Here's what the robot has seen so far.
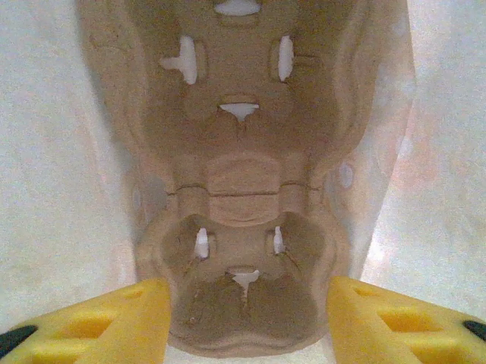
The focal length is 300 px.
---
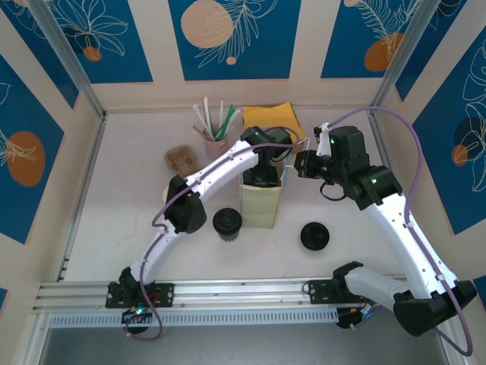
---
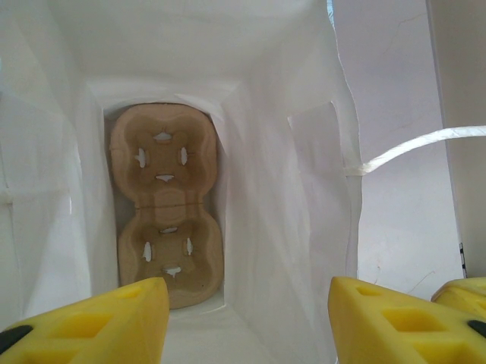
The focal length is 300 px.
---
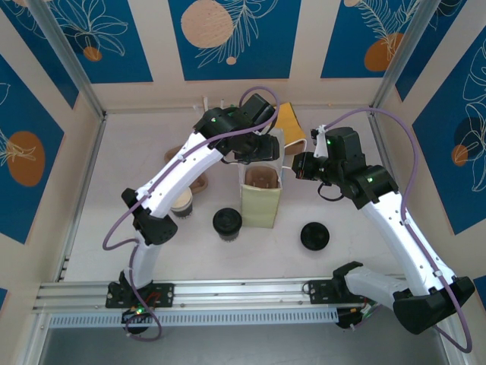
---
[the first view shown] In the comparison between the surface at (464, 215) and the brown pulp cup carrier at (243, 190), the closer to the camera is the brown pulp cup carrier at (243, 190).
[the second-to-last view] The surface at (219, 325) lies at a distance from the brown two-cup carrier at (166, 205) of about 129 mm.
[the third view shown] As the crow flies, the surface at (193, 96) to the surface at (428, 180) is 429 mm.
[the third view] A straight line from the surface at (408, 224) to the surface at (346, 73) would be 262 mm long.
